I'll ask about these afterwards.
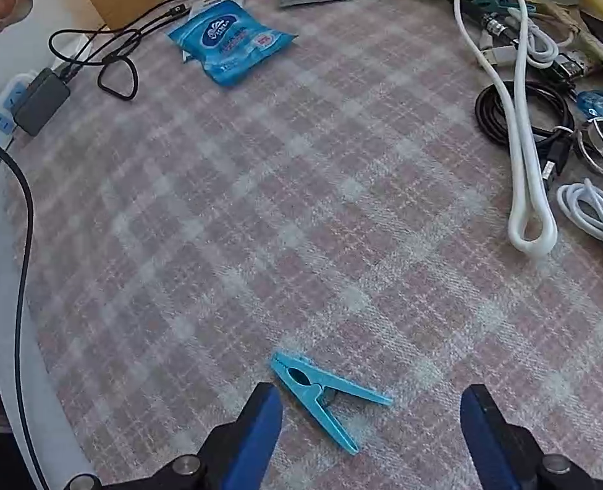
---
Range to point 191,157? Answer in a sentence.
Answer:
The camera is 0.232 m from point 191,157.
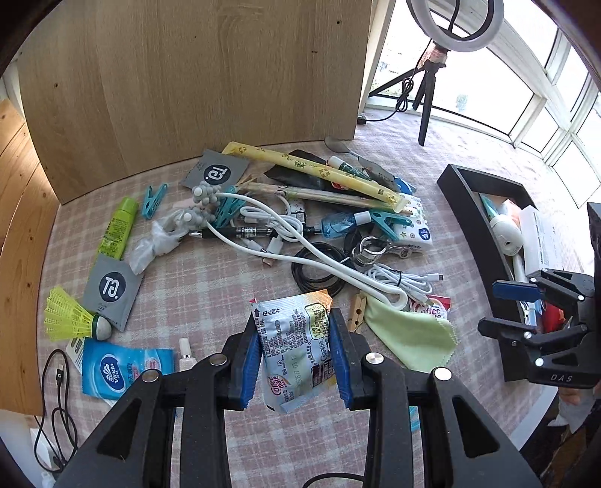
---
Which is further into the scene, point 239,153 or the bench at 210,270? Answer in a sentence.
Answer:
Point 239,153 sits farther back.
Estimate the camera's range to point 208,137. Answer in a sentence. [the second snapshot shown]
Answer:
That's 0.301 m.
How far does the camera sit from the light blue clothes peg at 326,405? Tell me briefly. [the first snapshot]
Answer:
Roughly 0.148 m from the viewpoint.
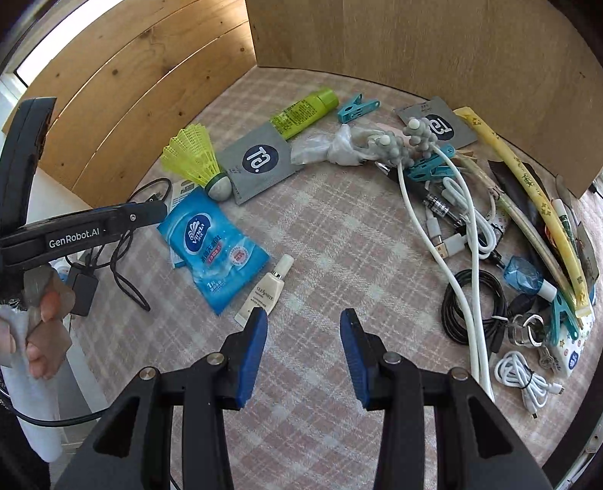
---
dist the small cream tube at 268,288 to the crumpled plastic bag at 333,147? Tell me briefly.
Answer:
Somewhere around 0.122 m.
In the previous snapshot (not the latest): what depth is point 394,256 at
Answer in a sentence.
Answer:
It's roughly 0.265 m from the lens.
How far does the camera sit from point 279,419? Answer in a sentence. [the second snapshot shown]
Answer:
Point 279,419 sits about 0.171 m away.
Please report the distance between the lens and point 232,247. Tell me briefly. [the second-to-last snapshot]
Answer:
0.250 m, roughly.
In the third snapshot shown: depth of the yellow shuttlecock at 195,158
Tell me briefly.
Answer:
0.187 m or so.
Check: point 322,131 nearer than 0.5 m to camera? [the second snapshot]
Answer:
yes
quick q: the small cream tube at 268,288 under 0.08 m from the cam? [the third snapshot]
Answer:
no
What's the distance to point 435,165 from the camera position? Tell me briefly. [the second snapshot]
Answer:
0.362 m or so.
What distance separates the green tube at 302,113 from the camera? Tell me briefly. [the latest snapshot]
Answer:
Close to 0.209 m.
